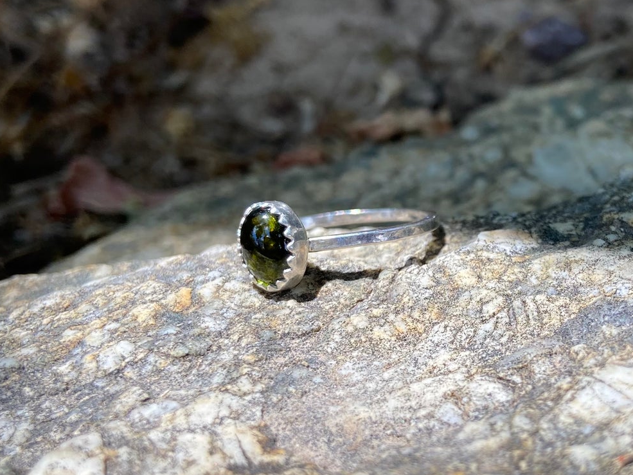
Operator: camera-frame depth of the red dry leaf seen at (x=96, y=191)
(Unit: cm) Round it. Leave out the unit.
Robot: 19
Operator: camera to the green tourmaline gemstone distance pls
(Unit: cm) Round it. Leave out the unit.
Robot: 14
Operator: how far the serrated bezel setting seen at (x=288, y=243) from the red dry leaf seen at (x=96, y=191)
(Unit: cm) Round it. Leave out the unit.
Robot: 7
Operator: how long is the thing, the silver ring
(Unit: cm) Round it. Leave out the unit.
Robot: 2
